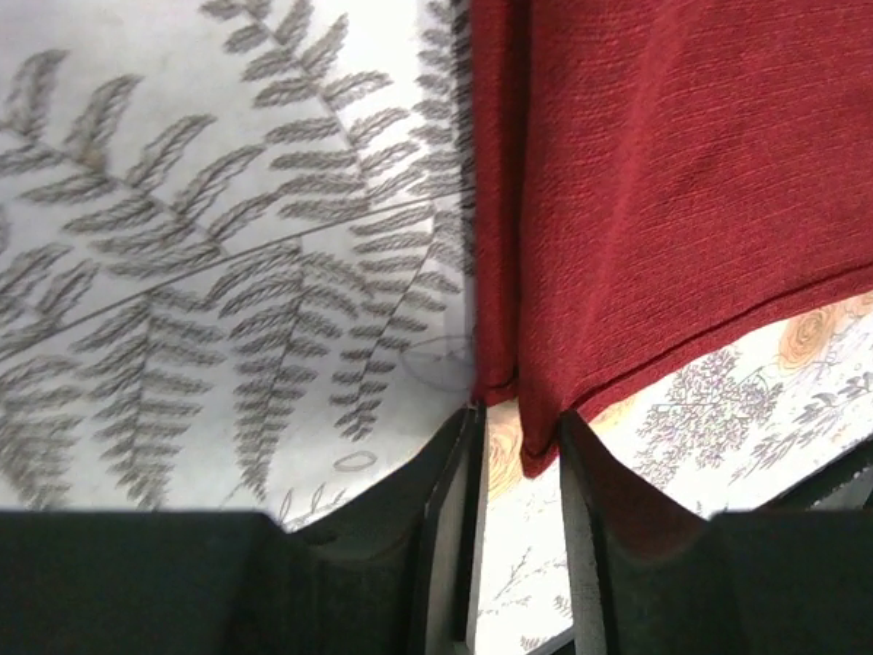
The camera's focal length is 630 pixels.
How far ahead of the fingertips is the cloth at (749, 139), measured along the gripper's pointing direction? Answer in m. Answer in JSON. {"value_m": 0.060}
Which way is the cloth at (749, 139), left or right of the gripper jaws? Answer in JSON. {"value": "right"}
